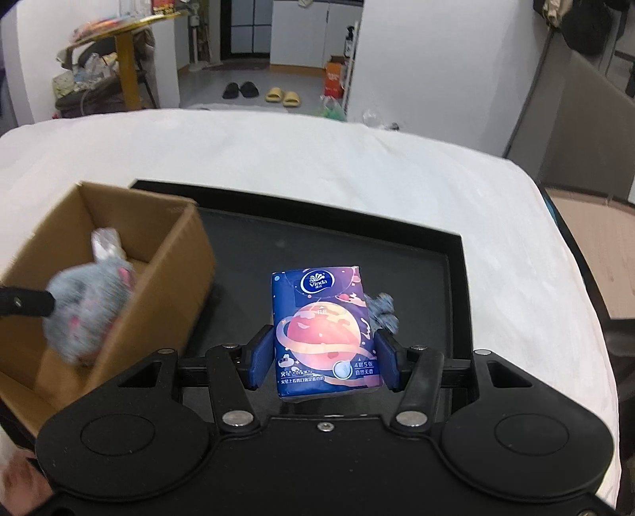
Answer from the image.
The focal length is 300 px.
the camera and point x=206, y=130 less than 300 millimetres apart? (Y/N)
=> N
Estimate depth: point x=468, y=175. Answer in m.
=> 0.49
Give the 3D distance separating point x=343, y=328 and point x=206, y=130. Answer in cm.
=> 54
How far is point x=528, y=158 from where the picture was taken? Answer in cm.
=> 114
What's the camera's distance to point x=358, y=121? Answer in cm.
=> 137
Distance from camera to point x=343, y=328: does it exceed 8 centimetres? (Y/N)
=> Y
